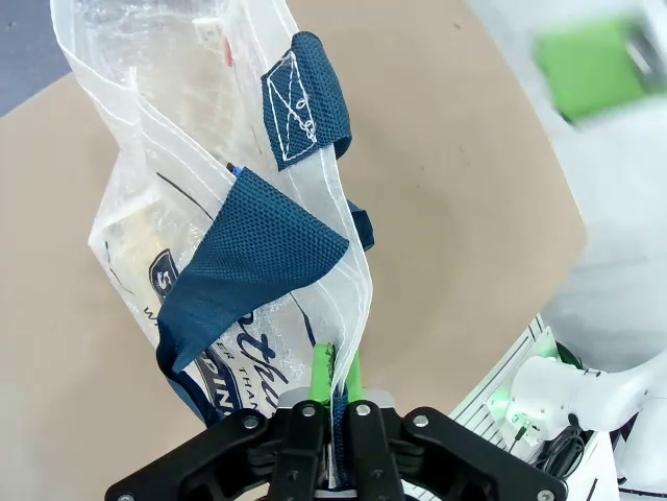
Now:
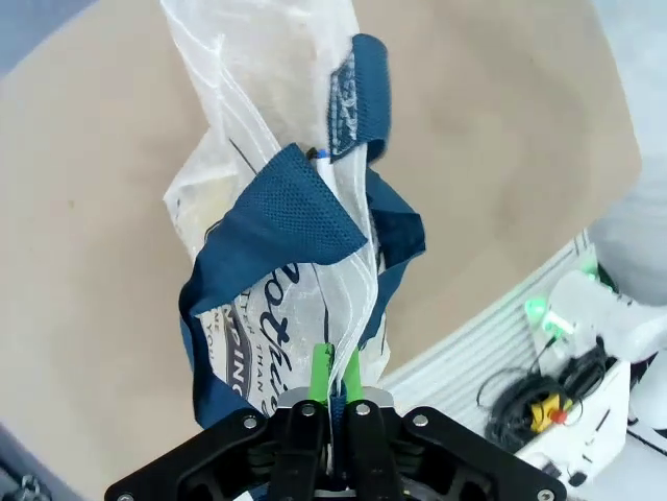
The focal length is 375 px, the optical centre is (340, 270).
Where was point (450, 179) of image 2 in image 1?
[388, 288]
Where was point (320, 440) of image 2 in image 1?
on the gripper
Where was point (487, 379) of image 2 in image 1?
hidden
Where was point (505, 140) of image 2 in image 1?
[441, 239]
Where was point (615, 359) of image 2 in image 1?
[592, 431]
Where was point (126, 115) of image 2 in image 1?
[45, 239]
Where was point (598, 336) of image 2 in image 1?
[570, 414]
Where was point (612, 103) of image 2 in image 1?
[546, 179]
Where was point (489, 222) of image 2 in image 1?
[435, 328]
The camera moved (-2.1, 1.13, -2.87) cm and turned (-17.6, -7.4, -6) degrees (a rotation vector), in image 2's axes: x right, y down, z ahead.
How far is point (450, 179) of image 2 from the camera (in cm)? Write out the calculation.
Match in image 1: (388, 288)
Lens distortion: small
Without the rotation = (388, 288) rotated by (17.6, 7.4, 6) degrees = (445, 178)
Disparity in x = 445 - 450 = -5 px, too small to triangulate
Estimated depth: about 45.2 cm
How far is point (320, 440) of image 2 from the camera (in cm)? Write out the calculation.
Match in image 1: it moves with the camera, so can't triangulate
Estimated depth: about 9.4 cm
